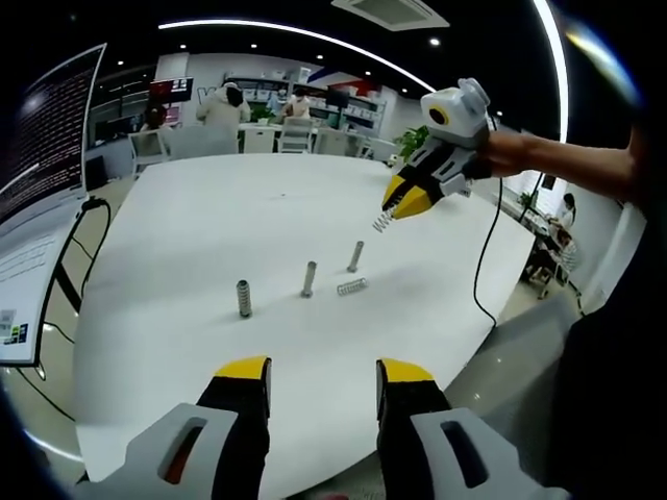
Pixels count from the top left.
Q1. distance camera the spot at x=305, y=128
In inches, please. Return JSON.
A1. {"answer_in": 107.9}

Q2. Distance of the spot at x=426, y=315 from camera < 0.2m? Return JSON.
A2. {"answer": false}

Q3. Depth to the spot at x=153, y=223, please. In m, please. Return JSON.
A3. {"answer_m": 0.381}

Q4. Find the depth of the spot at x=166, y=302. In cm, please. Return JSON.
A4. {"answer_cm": 24.6}

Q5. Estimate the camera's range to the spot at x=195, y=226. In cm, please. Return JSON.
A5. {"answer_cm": 40.1}

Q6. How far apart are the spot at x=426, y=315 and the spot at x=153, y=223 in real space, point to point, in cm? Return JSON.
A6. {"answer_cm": 58.7}

